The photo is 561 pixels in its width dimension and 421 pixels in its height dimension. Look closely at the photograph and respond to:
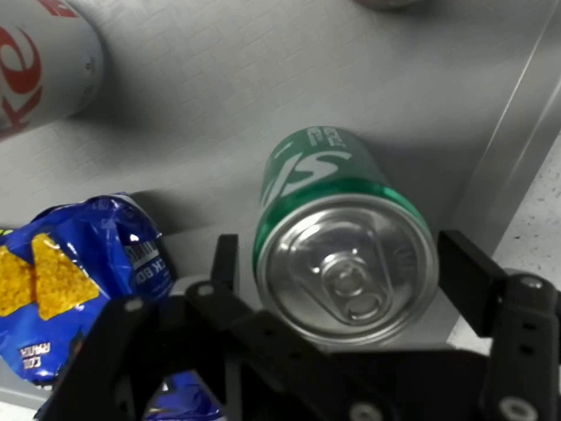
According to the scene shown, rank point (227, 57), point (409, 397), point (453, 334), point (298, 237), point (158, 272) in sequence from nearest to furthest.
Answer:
1. point (409, 397)
2. point (298, 237)
3. point (227, 57)
4. point (158, 272)
5. point (453, 334)

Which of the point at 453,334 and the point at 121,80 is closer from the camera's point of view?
the point at 121,80

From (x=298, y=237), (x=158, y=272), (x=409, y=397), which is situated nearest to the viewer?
(x=409, y=397)

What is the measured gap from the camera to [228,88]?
209mm

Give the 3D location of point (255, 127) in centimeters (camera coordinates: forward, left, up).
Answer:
(21.6, 1.3, 4.2)

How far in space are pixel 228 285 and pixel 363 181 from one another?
0.051 m

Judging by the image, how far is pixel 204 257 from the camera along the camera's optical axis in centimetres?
24.3

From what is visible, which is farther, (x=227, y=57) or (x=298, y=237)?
(x=227, y=57)

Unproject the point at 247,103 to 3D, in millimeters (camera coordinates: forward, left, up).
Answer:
(211, 17, 53)

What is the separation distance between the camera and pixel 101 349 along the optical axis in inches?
3.61

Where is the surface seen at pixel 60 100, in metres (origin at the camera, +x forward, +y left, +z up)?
(0.165, 0.088, 0.044)

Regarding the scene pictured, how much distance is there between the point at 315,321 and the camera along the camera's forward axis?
0.137 m

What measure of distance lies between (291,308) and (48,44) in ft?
0.419

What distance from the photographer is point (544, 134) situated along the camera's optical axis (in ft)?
0.675

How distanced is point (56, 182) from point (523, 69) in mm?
242

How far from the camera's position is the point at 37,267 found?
205 mm

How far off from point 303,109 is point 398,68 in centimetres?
4.9

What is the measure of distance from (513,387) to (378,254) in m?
0.058

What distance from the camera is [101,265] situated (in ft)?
0.648

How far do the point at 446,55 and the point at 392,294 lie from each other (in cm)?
12.8

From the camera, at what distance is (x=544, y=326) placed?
3.69 inches

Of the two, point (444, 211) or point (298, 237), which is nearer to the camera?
point (298, 237)

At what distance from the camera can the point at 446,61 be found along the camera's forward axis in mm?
205
